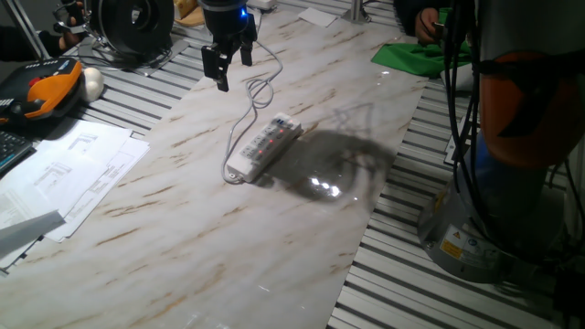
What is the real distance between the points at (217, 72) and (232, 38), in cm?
7.1
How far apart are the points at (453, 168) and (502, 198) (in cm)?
9.1
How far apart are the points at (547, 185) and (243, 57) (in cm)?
59.4
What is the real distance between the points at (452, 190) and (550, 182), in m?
0.15
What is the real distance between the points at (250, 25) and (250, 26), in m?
0.004
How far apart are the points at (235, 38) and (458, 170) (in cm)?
45.9
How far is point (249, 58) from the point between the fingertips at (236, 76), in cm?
4.6
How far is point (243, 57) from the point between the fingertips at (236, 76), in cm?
4.6
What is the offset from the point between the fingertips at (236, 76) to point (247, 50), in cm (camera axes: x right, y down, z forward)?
2.2, -5.1, -0.2
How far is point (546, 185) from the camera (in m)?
0.66
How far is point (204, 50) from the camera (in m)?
0.73
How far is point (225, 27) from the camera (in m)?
0.72
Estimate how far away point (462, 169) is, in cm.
69.9
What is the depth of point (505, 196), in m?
0.66
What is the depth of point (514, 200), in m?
0.66
